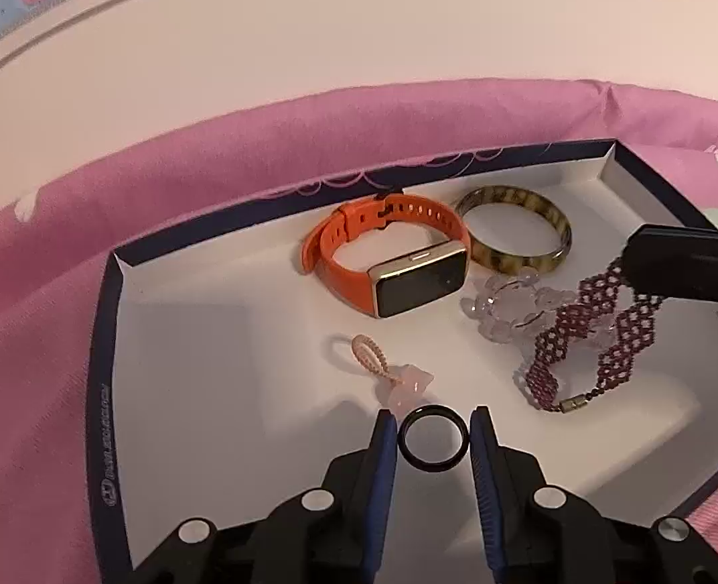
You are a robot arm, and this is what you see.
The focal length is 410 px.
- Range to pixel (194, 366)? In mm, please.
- ~159 millimetres
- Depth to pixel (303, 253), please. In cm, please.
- ~18 centimetres
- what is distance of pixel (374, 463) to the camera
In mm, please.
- ~90 millimetres
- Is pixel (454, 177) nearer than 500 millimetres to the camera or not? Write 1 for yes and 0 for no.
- 1
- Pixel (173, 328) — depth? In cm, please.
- ~17 centimetres
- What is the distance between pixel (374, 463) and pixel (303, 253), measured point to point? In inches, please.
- ~4 inches
